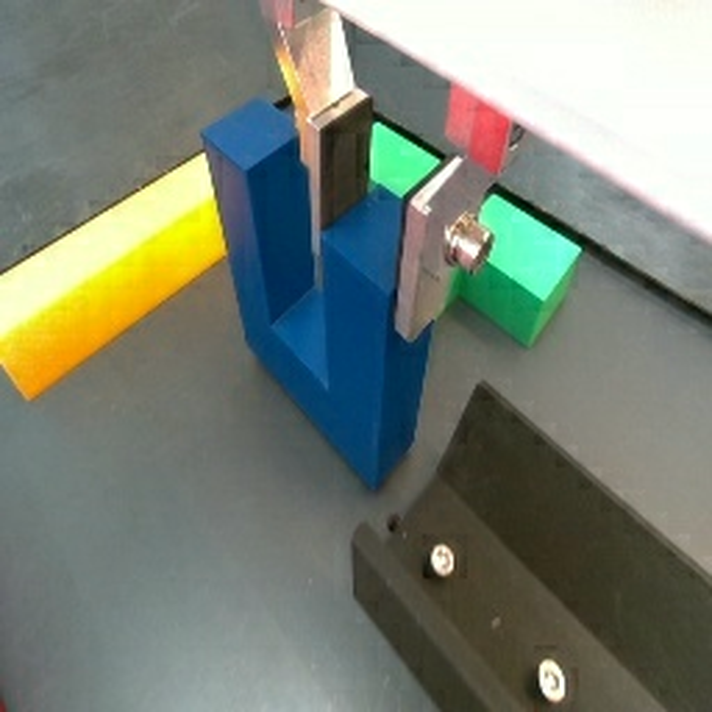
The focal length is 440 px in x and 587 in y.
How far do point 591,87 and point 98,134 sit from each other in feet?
1.128

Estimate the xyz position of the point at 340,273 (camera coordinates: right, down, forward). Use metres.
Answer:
(-0.002, -0.022, 0.154)

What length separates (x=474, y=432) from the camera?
0.646 ft

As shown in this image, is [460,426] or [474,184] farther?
[460,426]

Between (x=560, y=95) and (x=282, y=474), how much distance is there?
18.1 cm

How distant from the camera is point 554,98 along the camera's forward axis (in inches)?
2.59

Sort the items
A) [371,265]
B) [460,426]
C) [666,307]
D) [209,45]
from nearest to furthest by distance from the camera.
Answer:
1. [371,265]
2. [460,426]
3. [666,307]
4. [209,45]

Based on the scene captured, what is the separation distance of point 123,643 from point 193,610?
0.029 meters

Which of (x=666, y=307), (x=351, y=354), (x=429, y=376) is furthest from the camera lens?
(x=666, y=307)

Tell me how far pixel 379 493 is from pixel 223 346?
0.377 feet

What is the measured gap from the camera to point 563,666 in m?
0.167

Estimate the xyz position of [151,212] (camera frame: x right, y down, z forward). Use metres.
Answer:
(-0.119, -0.067, 0.263)

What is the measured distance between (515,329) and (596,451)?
0.216 ft

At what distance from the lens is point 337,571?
193 mm

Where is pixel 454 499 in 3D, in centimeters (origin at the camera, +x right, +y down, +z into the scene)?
(5.0, 4.9, 20.2)

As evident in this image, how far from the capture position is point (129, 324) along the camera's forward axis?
267mm

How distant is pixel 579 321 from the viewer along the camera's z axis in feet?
0.862

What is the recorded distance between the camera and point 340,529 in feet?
0.665

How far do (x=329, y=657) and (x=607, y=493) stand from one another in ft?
0.397

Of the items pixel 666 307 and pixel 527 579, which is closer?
pixel 527 579

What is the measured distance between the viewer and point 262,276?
20.7 cm

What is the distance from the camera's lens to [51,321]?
0.762 feet

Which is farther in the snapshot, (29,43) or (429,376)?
(29,43)
